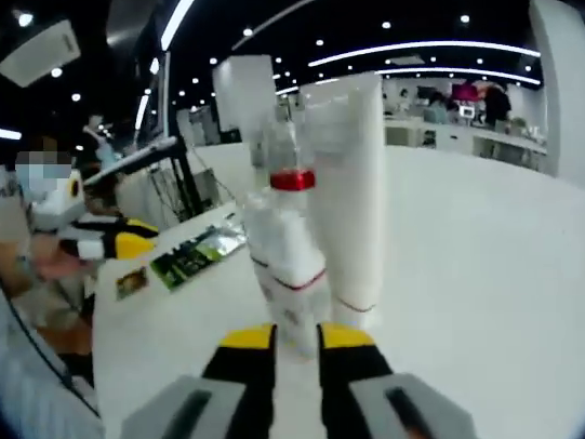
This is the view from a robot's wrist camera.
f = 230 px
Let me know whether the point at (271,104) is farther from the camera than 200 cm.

Yes

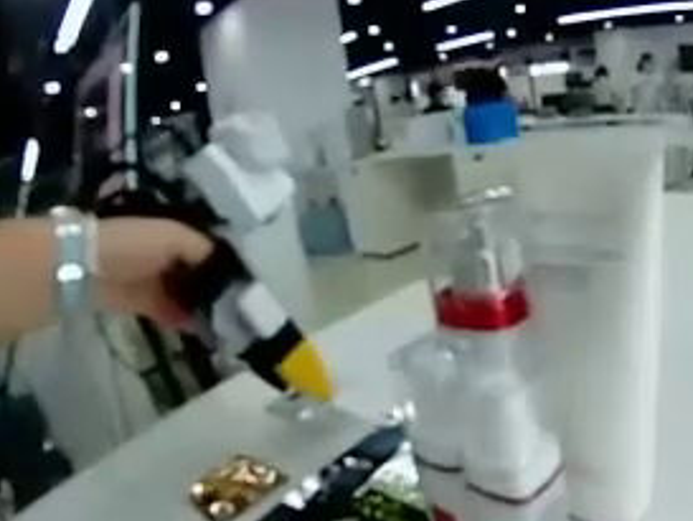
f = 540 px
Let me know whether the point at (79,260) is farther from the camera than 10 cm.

Yes

